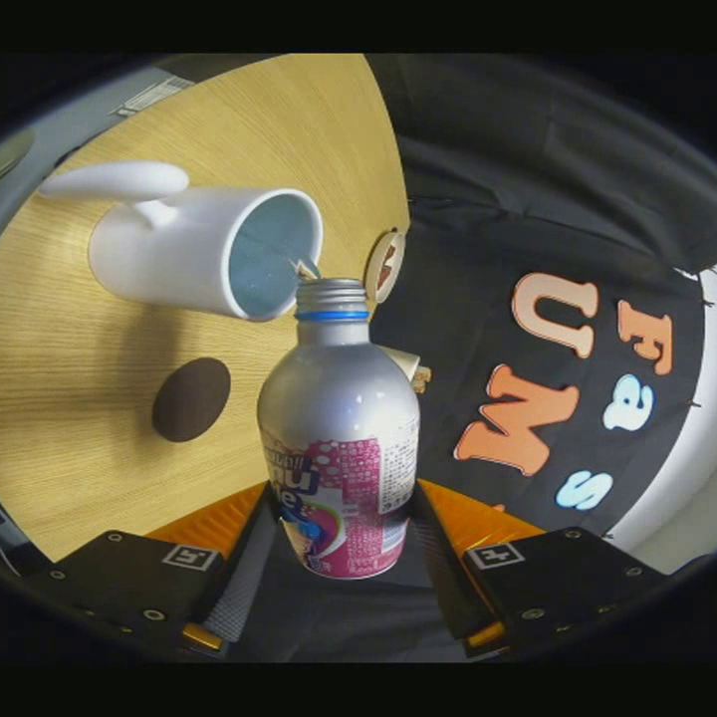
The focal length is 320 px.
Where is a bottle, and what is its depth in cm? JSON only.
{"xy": [339, 438], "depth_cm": 10.7}
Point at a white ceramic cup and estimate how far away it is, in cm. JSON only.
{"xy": [207, 251], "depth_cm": 11.5}
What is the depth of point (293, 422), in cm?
11.0
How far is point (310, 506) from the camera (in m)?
0.117
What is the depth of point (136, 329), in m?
0.177
